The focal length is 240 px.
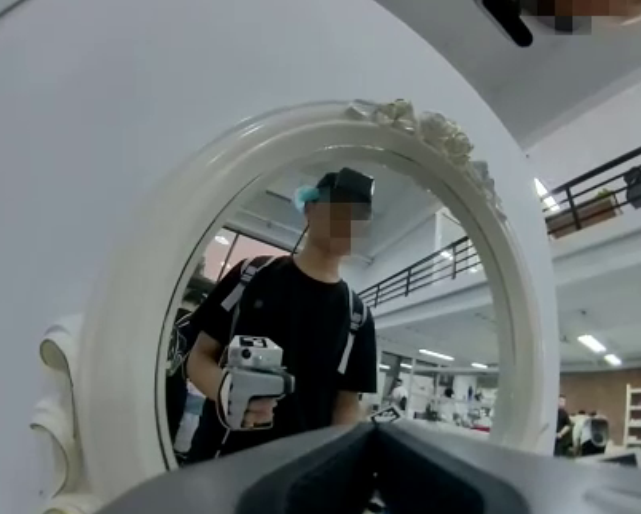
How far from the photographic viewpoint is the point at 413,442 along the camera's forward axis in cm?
6.9

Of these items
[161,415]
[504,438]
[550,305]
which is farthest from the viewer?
[550,305]

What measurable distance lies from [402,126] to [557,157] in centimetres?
434.3

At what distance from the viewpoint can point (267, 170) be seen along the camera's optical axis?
0.830 feet

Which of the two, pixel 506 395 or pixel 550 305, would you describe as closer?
pixel 506 395

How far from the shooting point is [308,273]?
0.742m

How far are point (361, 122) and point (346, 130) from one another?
2.4cm

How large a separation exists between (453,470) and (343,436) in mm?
47

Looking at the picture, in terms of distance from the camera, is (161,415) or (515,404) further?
(515,404)

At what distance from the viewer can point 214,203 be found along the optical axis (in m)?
0.207

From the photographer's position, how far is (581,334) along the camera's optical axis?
8.458ft

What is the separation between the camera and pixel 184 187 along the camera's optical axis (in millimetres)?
190

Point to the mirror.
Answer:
(314,324)

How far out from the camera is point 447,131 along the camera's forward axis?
323mm

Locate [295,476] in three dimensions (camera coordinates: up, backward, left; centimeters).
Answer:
(-6.3, -5.3, 1.0)

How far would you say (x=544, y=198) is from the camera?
2335 mm

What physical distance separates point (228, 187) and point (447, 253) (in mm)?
3900

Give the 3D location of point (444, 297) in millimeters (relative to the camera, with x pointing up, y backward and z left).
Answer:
(-560, -3183, -1804)
